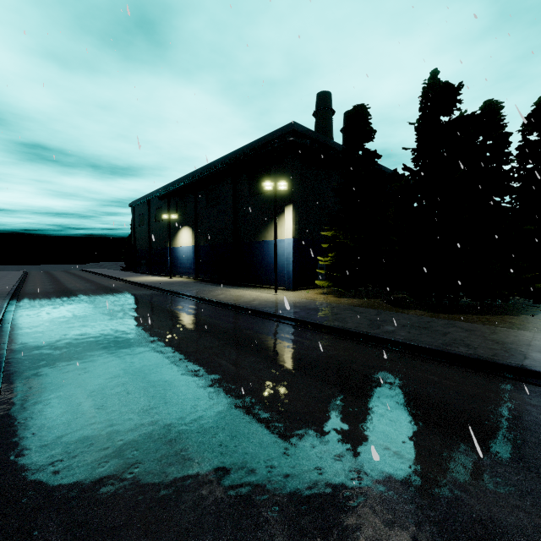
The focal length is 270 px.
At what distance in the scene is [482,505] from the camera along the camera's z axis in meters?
3.78

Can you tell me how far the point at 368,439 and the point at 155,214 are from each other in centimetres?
5631

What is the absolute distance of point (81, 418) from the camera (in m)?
5.89

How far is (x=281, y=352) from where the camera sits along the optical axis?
9844 millimetres

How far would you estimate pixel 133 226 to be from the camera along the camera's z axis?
62875mm

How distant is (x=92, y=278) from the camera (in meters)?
44.9

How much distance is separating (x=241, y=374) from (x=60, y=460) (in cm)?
435

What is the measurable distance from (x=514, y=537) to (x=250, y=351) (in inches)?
302

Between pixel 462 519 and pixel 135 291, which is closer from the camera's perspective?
pixel 462 519

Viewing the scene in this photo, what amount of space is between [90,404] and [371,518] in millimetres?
6296

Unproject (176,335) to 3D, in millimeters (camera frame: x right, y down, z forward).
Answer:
(-4236, 2906, 12156)

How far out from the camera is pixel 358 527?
348 cm

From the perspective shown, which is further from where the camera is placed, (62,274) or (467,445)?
(62,274)

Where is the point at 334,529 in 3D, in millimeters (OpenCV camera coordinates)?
(816, 3311, 3457)

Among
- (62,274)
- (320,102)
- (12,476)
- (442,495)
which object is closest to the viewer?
(442,495)

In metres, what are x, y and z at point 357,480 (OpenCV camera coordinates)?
(1.36, 3.27, 4.21)

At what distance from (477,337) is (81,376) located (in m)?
14.0

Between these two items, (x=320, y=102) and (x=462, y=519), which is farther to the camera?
(x=320, y=102)

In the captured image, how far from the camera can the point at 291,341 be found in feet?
36.8

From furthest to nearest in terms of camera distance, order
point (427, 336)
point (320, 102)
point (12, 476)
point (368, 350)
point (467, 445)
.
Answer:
point (320, 102), point (427, 336), point (368, 350), point (467, 445), point (12, 476)

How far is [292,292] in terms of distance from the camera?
84.0 feet

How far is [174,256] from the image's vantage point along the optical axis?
156 ft

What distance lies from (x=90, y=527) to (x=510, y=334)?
1441 centimetres
